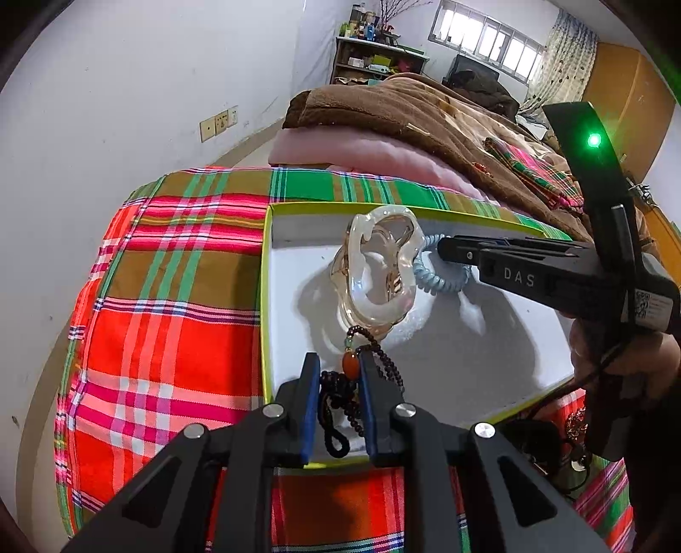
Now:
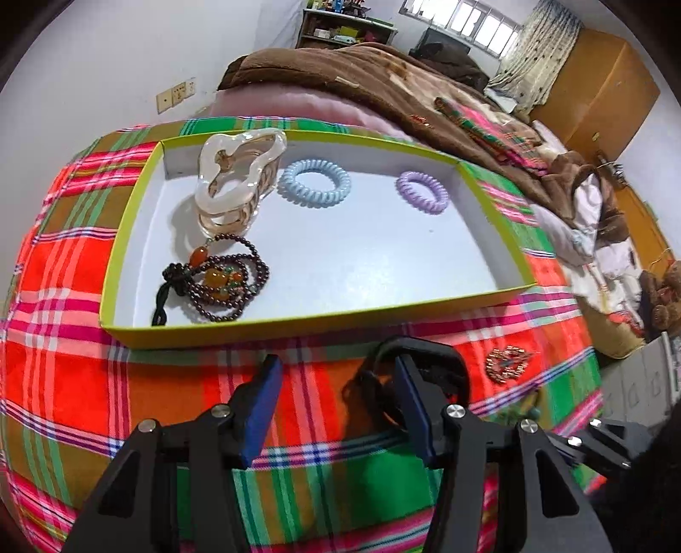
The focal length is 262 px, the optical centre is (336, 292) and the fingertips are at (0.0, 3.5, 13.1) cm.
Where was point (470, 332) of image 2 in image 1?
[557, 403]
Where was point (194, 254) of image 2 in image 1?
[345, 359]
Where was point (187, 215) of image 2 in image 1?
[317, 304]
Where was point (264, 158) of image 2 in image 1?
[409, 249]
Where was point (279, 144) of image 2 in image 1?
[419, 233]
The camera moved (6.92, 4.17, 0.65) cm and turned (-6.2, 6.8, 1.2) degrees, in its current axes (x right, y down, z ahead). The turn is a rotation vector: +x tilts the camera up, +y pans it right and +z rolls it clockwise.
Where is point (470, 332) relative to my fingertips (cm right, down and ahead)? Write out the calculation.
In image 1: (557, 403)
Lens distortion: too large to triangulate
Depth by eye ≈ 16.5 cm
Right of the camera ≈ 9.4 cm
Down from the camera ≈ 2.8 cm
From the fingertips = (right, down, depth) − fingertips = (9.4, 2.8, 16.5) − (0.0, 3.5, 13.1) = (9.4, -0.7, 3.4) cm
Is that point where the fingertips would close? no
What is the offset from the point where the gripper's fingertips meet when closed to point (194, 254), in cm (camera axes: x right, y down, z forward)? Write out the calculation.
In image 1: (345, 359)
Lens distortion: too large to triangulate
Depth by eye ≈ 12.0 cm
Right of the camera ≈ -7.3 cm
Down from the camera ≈ -2.0 cm
From the fingertips = (right, down, depth) − fingertips = (-7.3, -2.0, 12.0) − (0.0, 3.5, 13.1) = (-7.3, -5.5, -1.1) cm
Is that point where the fingertips would close? no
